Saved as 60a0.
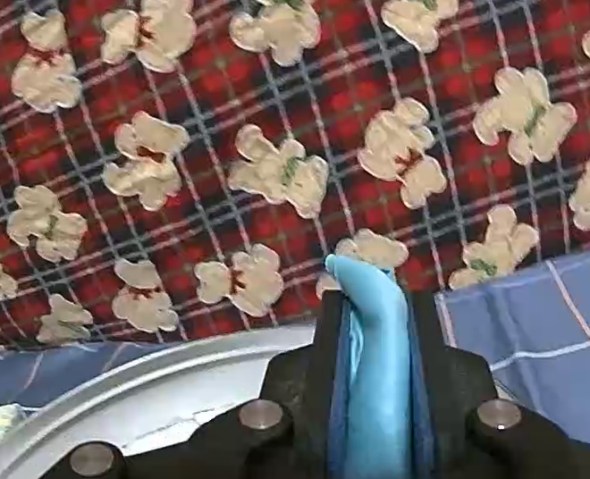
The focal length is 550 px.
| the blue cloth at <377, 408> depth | 95 mm |
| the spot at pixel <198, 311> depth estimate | 465 mm |
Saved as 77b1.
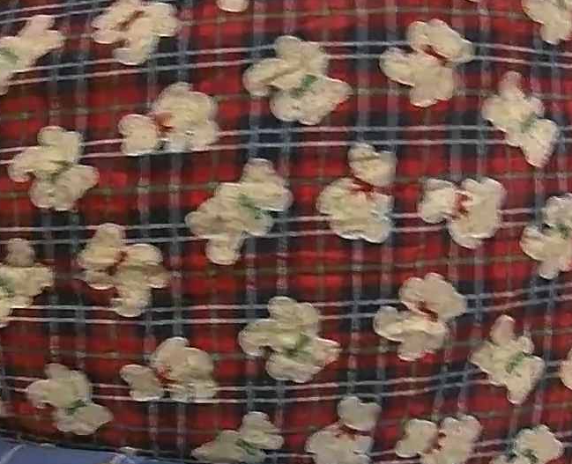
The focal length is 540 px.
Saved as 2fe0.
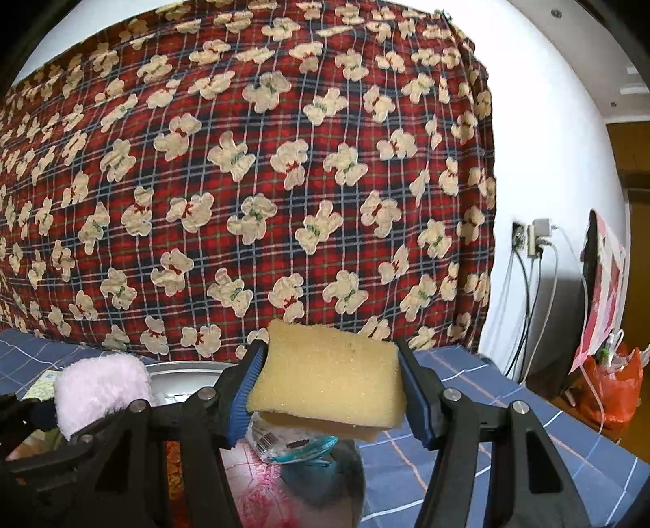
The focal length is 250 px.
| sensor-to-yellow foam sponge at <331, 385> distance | 91 mm |
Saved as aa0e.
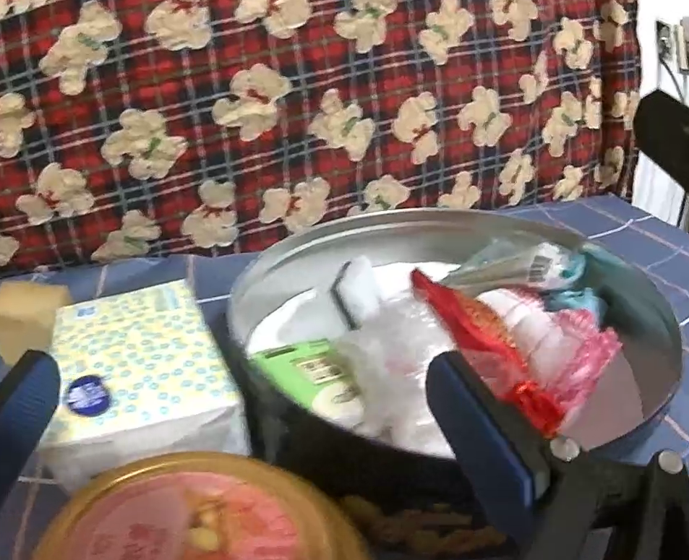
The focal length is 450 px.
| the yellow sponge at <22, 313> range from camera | 236 mm |
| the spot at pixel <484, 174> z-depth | 533 mm |
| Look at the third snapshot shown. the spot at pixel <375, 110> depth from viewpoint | 375 mm |
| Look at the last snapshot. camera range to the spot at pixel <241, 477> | 144 mm |
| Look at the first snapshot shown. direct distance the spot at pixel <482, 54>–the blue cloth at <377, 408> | 330 mm |
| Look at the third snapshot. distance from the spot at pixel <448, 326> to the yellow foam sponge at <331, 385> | 482 mm |
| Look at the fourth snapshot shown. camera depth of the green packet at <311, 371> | 228 mm |
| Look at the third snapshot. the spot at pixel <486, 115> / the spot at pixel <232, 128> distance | 522 mm |
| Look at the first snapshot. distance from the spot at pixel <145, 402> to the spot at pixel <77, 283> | 181 mm |
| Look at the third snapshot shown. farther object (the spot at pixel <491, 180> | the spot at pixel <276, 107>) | the spot at pixel <491, 180> |
